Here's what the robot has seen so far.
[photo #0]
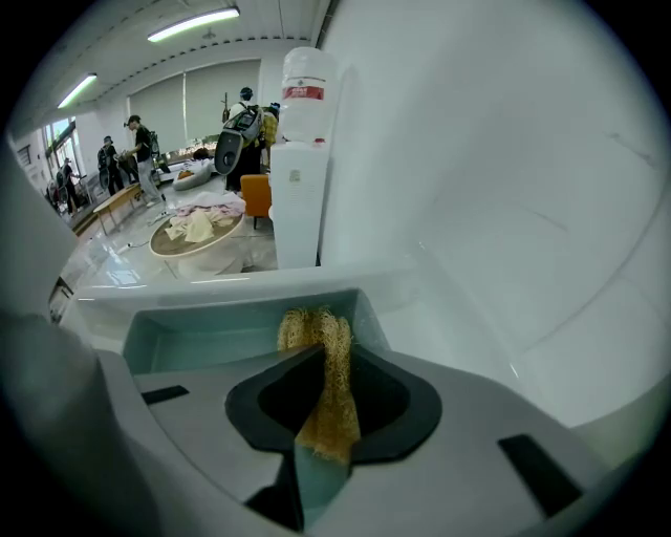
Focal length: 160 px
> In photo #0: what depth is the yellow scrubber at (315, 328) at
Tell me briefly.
The camera sees the yellow scrubber at (315, 328) at a depth of 121 mm.
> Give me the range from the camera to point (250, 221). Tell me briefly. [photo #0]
The estimated depth of point (250, 221) from the camera is 1562 mm.
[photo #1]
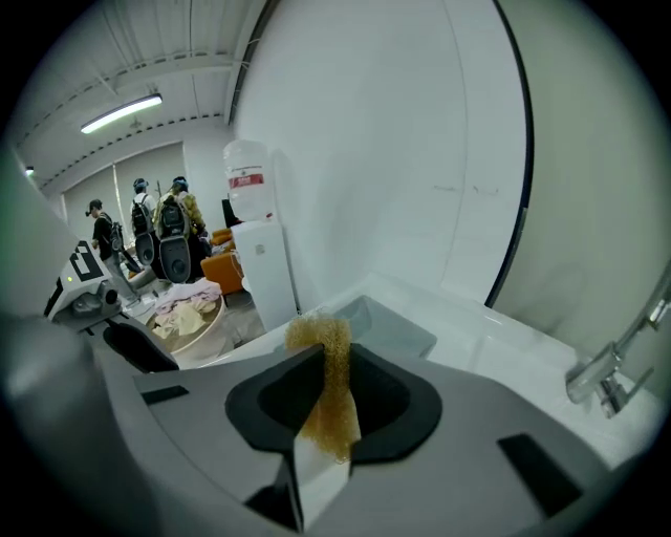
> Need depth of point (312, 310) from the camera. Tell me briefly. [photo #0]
The estimated depth of point (312, 310) from the camera is 131 mm.
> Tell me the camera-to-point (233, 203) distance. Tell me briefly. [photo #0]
Point (233, 203) is at a depth of 836 mm.
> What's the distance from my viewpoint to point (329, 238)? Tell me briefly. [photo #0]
The z-distance from the camera to point (329, 238) is 863 mm.
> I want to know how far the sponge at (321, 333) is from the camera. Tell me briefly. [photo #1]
Looking through the camera, the sponge at (321, 333) is about 120 mm away.
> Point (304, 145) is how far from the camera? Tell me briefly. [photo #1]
The camera is separated from point (304, 145) by 554 mm.
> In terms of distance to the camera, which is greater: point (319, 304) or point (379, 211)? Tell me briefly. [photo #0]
Depth comparison of point (319, 304) and point (379, 211): the farther is point (379, 211).
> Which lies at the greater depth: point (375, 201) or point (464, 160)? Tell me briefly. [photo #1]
Of point (375, 201) and point (464, 160), the more distant from the viewpoint is point (375, 201).
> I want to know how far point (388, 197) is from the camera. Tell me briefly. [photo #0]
Point (388, 197) lies at roughly 313 mm from the camera.
